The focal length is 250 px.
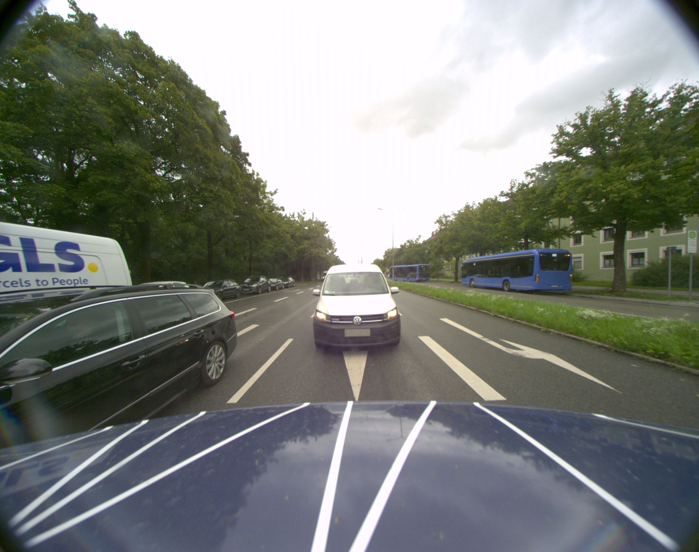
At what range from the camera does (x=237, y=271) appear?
117 ft

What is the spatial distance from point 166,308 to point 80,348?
85cm

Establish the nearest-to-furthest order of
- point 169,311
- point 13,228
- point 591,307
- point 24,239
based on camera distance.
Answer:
point 169,311, point 24,239, point 591,307, point 13,228

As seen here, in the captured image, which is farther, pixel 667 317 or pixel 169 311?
pixel 667 317

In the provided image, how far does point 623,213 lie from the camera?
45.9 feet

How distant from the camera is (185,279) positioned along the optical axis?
2504cm

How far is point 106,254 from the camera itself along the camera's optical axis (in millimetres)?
5610

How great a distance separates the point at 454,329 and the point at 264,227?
17.6 metres

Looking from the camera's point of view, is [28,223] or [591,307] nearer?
[591,307]

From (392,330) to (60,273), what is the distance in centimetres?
638

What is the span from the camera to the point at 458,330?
6.75 metres

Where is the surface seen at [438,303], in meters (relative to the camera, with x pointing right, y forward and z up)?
(4.44, 12.45, -1.25)

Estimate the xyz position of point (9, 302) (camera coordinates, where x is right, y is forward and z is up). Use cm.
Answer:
(-546, 392, -37)

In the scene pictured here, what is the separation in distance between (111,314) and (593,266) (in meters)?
40.3

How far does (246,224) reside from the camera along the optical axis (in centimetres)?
2125

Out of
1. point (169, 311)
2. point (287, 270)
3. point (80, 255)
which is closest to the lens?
point (169, 311)

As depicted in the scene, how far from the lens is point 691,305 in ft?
37.4

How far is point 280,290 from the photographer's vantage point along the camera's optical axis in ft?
88.0

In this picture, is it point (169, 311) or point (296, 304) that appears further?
point (296, 304)

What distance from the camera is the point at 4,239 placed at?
3.99m

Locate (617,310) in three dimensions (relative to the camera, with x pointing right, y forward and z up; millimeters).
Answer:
(11195, 10295, -1339)

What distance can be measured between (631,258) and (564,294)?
48.4ft

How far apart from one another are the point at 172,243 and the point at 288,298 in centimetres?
2257
